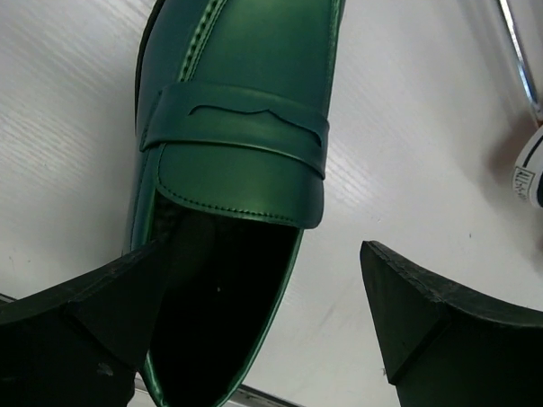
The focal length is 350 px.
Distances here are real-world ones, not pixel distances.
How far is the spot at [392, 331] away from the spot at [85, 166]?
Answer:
About 19.1 cm, straight-line.
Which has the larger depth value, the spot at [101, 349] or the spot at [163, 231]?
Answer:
The spot at [163, 231] sits farther back.
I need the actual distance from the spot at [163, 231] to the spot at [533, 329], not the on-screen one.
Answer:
Somewhere around 16.2 cm.
